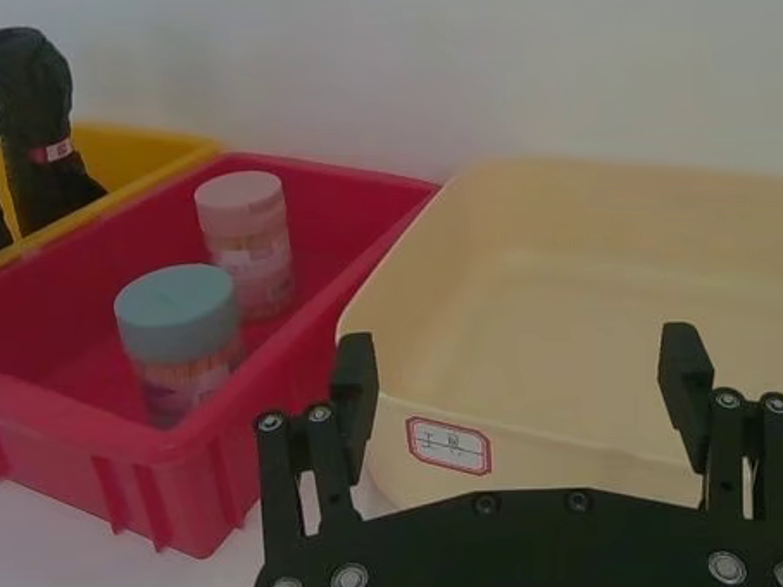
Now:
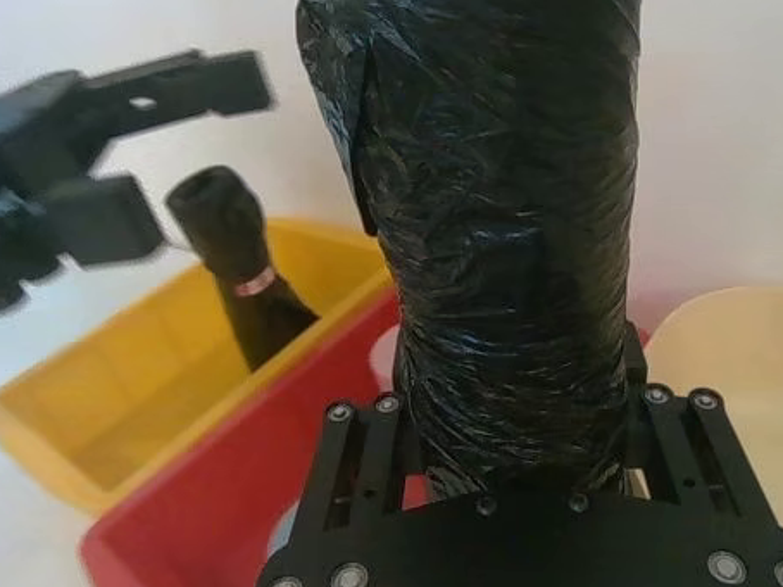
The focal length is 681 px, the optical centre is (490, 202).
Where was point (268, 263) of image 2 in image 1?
[67, 134]
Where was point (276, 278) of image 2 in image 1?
[73, 152]
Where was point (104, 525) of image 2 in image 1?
out of view
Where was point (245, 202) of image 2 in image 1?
[53, 60]
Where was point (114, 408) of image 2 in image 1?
out of view
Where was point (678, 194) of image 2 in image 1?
[467, 80]
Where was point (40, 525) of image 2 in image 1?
out of view
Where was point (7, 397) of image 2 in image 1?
out of view
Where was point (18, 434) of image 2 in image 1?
out of view
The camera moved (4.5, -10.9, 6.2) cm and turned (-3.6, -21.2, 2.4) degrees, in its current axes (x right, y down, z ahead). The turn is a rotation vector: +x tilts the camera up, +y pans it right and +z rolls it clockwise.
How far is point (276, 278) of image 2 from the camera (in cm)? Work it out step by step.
Same point in image 1: (73, 152)
Lens distortion: small
With the camera's turn undone = (73, 152) rotated by (3.6, 21.2, -2.4) degrees = (363, 128)
Shift in y = 128 − 278 = -150 px
Pixels from centre = 128 − 202 = -74 px
Depth = (focal length × move down − pixels from centre × move ahead) ÷ shift = (681 × (-10.9) − (-74) × 6.2) ÷ (-150) = (-7422.9 − (-458.8)) ÷ (-150) = -6964.1 ÷ (-150) = 46.4 cm
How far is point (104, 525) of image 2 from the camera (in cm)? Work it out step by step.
Same point in image 1: out of view, so can't triangulate
Depth by eye ≈ 31.2 cm
